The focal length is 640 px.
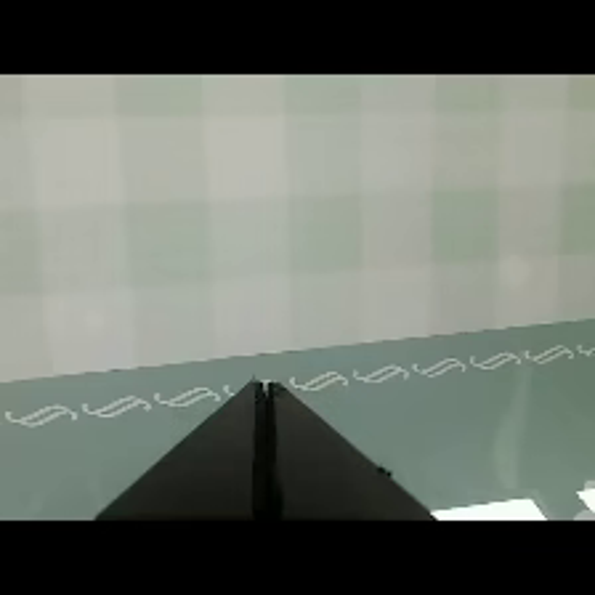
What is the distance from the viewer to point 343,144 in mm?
315

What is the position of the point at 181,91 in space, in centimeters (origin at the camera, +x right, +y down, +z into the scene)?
(-4.3, -9.9, 29.0)

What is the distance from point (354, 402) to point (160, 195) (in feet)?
0.494

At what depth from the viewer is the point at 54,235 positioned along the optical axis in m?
0.291

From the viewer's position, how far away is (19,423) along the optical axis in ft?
0.998

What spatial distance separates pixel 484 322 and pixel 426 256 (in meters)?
0.055

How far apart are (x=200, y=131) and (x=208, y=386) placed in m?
0.125

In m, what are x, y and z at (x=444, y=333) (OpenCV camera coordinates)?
(0.093, 0.014, 0.353)

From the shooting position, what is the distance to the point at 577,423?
38.9 cm

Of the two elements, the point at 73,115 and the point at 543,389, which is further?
the point at 543,389

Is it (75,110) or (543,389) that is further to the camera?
(543,389)

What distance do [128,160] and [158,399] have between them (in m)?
0.117

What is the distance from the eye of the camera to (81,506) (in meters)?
0.319

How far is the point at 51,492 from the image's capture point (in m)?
0.314

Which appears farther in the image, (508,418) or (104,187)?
(508,418)

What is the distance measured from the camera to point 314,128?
31.0cm

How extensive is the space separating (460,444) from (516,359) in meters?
0.059

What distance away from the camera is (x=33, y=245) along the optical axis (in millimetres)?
290

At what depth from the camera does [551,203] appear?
352 millimetres

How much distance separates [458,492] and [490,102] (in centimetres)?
22.0

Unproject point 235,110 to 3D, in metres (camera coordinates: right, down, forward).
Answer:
(-0.020, -0.092, 0.298)
